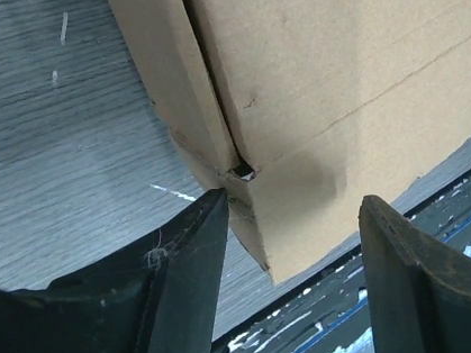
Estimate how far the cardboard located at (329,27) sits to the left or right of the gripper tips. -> Right by 1.1 centimetres
